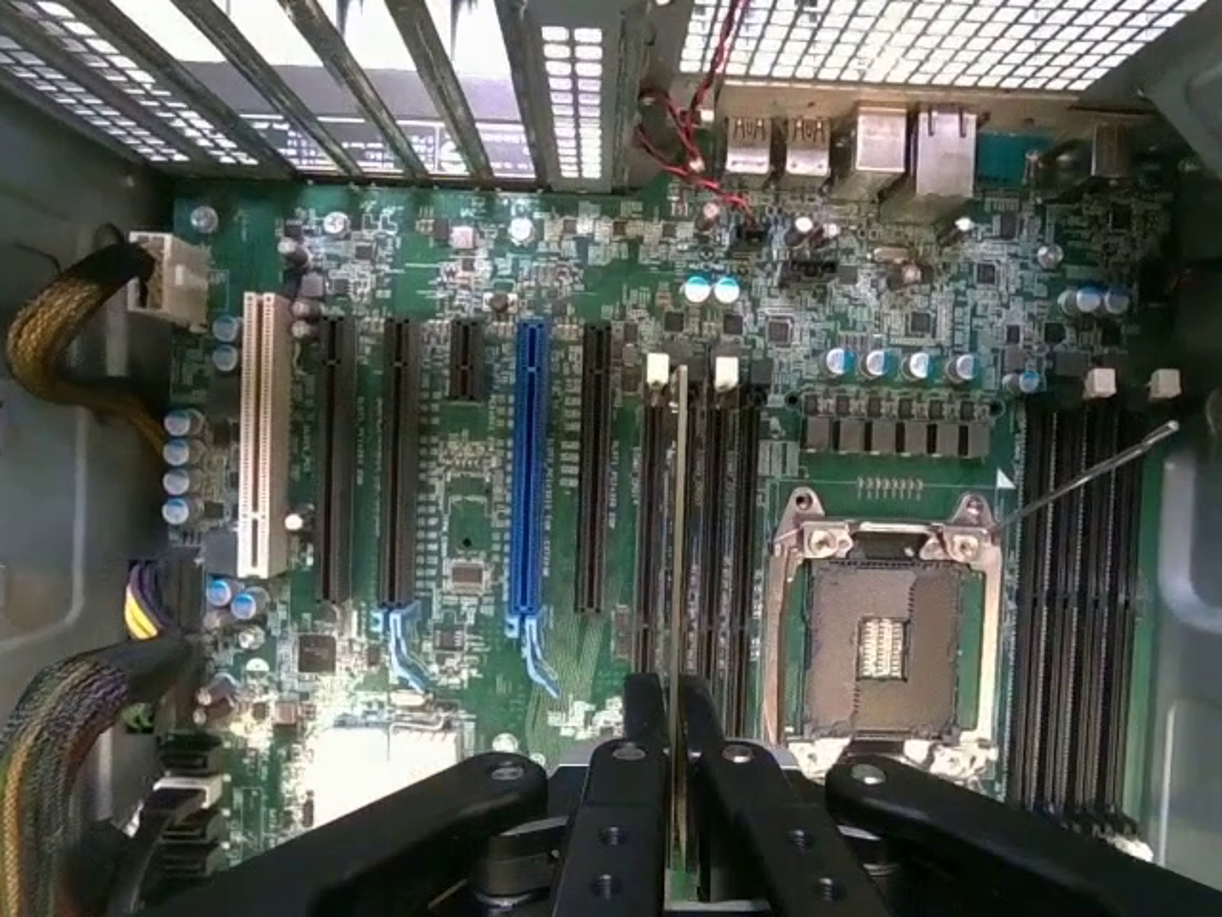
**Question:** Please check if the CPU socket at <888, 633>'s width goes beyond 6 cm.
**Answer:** yep

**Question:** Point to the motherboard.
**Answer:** <461, 554>

